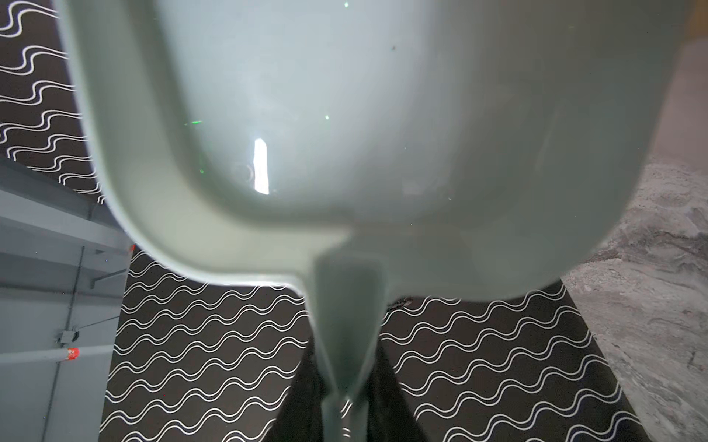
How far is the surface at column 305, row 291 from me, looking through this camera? 67 millimeters
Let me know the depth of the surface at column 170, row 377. 517 millimeters
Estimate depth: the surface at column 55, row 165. 504 millimeters
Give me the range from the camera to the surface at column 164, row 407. 495 millimeters
